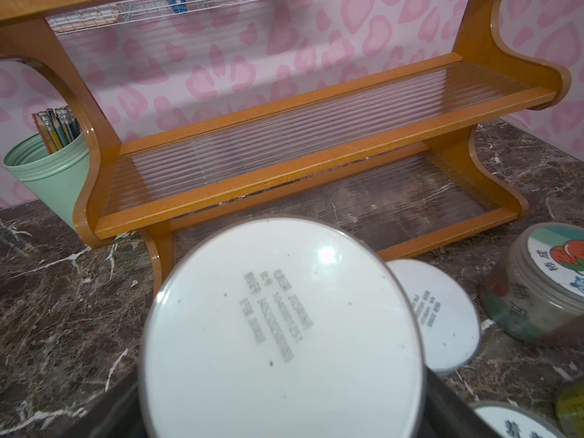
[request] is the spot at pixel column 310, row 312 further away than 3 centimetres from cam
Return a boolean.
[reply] true
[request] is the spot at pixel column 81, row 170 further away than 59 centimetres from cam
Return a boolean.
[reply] false
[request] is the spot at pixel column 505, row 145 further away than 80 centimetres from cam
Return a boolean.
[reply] false
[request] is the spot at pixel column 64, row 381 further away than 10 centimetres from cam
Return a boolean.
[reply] true
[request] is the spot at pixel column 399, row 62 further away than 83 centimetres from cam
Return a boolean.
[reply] false
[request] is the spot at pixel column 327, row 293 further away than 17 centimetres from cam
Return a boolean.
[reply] false
